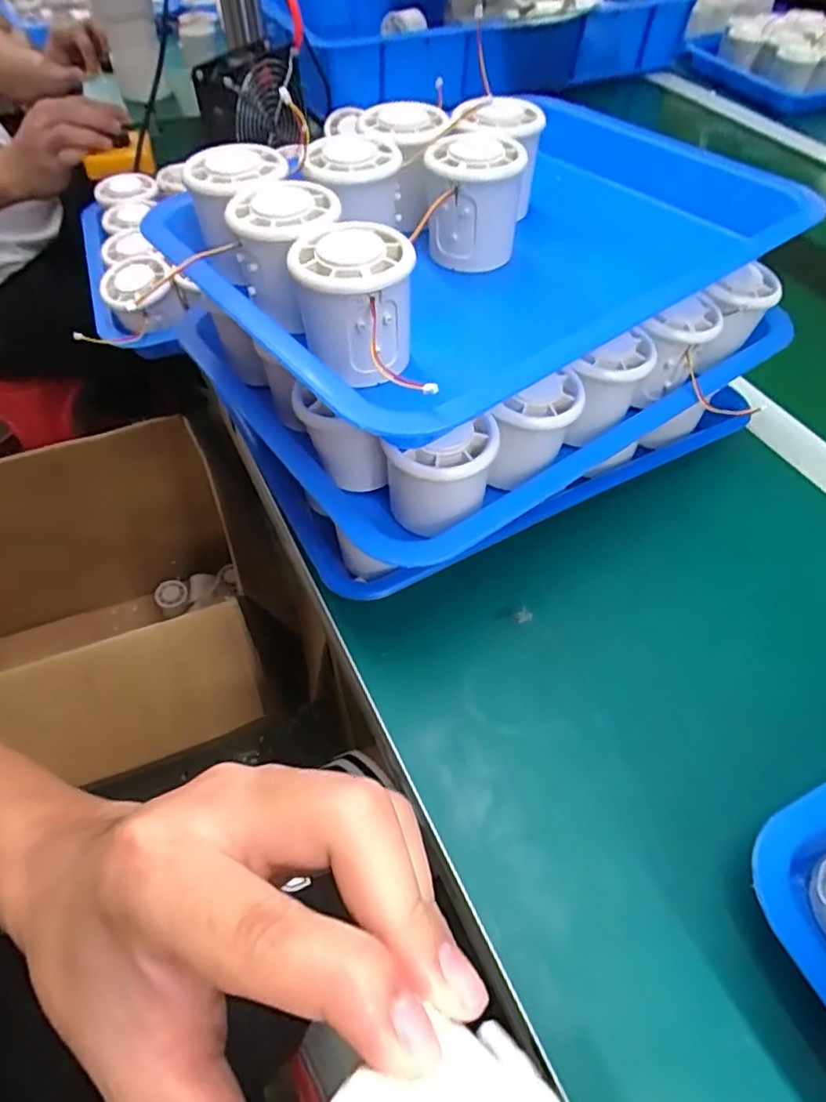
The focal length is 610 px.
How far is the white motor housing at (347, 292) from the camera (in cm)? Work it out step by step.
Opposite edges: (352, 221), (352, 387)
Actual size ≈ 8.1 cm
Apparent size = 387 - 221 = 166 px
Depth = focal length × actual size / apparent size = 610 × 8.1 / 166 = 29.8 cm
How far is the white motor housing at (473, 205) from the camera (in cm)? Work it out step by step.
Opposite edges: (476, 130), (476, 274)
Actual size ≈ 8.7 cm
Apparent size = 274 - 130 = 144 px
Depth = focal length × actual size / apparent size = 610 × 8.7 / 144 = 36.9 cm
